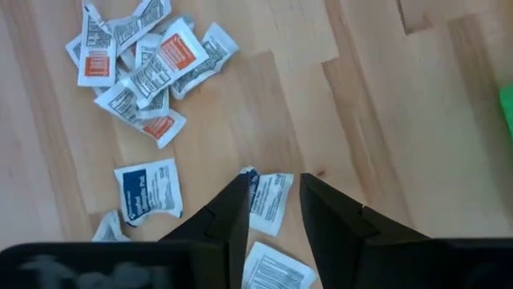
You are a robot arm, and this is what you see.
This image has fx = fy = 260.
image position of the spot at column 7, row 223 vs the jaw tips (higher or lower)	Lower
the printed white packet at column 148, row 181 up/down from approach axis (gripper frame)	Down: 4.1 cm
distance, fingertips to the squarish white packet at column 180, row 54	12.4 cm
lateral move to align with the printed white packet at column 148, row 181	Left: 9.1 cm
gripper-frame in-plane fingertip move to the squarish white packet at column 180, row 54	Left: 6.3 cm; up: 4.8 cm
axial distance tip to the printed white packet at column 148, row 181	7.7 cm
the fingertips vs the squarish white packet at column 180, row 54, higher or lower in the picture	Lower
